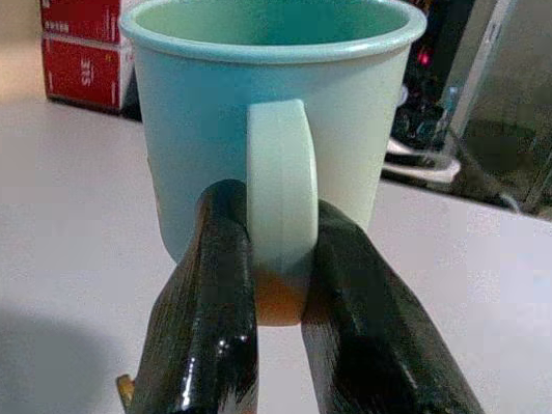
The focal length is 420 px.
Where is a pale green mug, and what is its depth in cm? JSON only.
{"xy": [253, 72], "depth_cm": 9.4}
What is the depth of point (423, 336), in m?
0.062
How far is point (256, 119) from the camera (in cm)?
8.8
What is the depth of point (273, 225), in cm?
7.2
